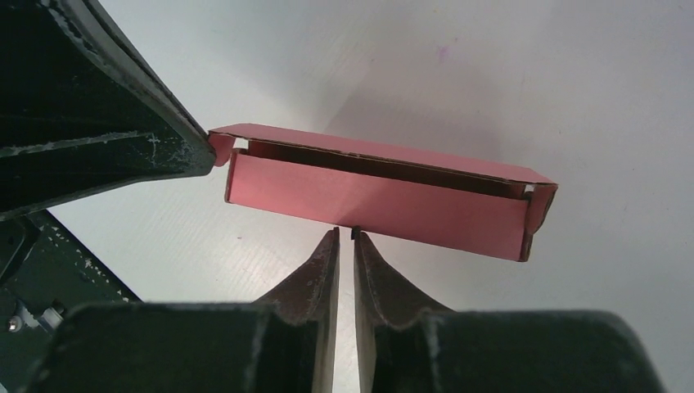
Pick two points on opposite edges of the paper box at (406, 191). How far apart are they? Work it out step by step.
Physical span ~ 12.8 cm
Edge pixels: (216, 153), (543, 219)
Span in pixels = sqrt((543 - 216)**2 + (219 - 153)**2) = 334 px
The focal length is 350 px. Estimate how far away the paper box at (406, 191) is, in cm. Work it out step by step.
Depth = focal length * physical span / span in pixels = 350 * 12.8 / 334 = 13.4 cm
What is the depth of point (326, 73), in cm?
23.8
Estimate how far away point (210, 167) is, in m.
0.145
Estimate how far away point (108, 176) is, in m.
0.118
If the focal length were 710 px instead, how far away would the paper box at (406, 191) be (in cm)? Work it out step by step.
Depth = focal length * physical span / span in pixels = 710 * 12.8 / 334 = 27.2 cm
